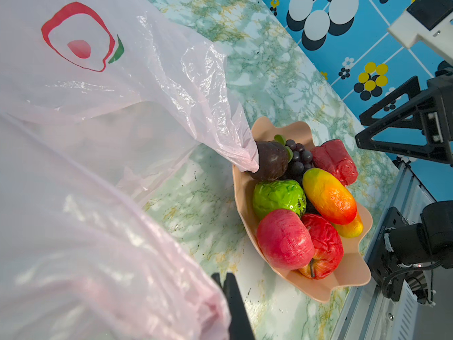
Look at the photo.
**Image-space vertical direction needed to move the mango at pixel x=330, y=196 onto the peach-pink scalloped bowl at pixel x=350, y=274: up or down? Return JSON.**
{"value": "down"}

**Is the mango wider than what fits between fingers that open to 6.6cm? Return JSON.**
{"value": false}

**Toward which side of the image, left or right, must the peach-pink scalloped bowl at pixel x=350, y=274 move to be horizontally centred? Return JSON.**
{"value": "left"}

